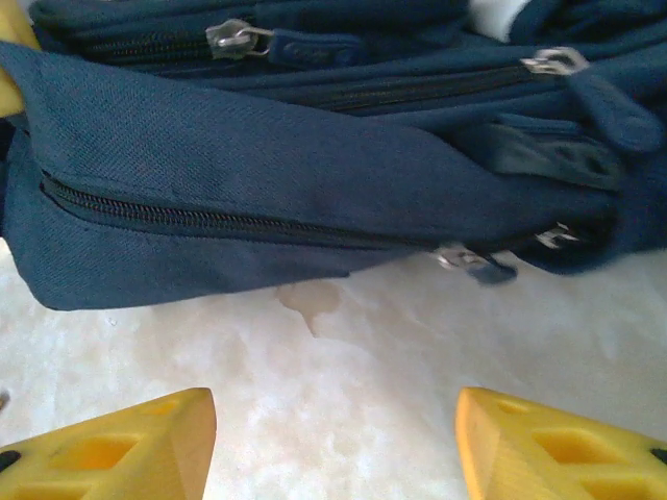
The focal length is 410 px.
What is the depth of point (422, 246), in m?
0.125
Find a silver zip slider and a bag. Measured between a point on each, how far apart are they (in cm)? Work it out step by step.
Silver zip slider: pixel (235, 39), depth ≈ 11.3 cm
Bag: pixel (210, 146), depth ≈ 10.3 cm
Gap across the image ≈ 3.3 cm
Depth gap = 11.3 − 10.3 = 1.0 cm
Distance = √(gap across the image² + depth gap²) = √(3.3² + 1.0²) = 3.4 cm
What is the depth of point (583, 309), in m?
0.187
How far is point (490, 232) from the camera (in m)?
0.123
